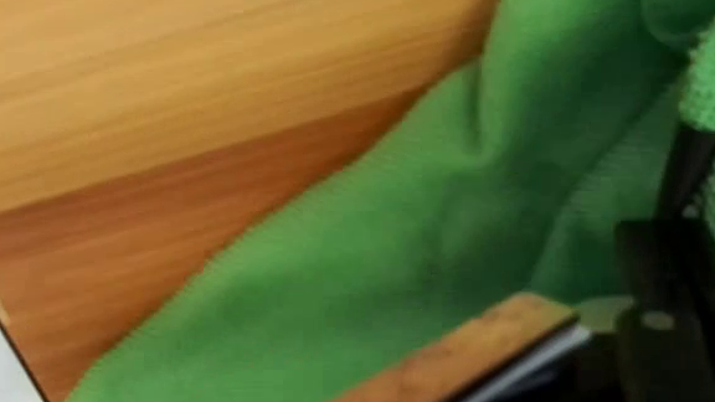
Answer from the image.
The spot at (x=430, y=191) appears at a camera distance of 22.4 centimeters.
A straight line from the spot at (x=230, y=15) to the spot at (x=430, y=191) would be 6.3 centimeters long.
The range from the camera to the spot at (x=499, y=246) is 22.7 centimeters.
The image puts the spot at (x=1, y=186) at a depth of 24.0 centimeters.
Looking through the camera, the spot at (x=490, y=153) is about 21.7 centimeters away.
